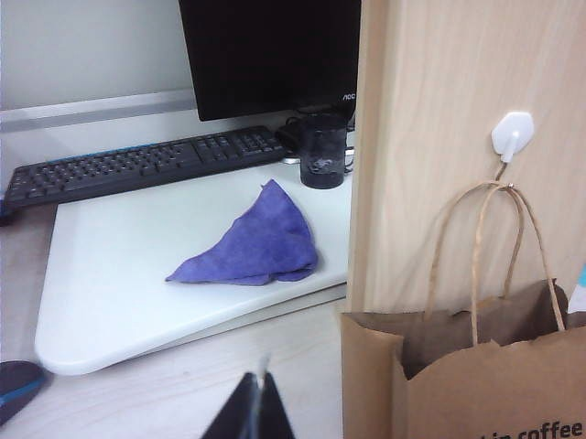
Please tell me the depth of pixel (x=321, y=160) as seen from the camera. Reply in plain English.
Close to 25.3 inches.
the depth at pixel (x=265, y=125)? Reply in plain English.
Looks like 32.8 inches.
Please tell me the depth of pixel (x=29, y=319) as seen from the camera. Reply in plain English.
It's 20.4 inches away.
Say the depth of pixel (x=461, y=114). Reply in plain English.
10.7 inches.
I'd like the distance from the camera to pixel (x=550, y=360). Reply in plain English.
11.5 inches from the camera.
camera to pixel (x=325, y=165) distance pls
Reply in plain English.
That's 25.5 inches.
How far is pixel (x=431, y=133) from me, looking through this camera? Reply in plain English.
About 10.7 inches.
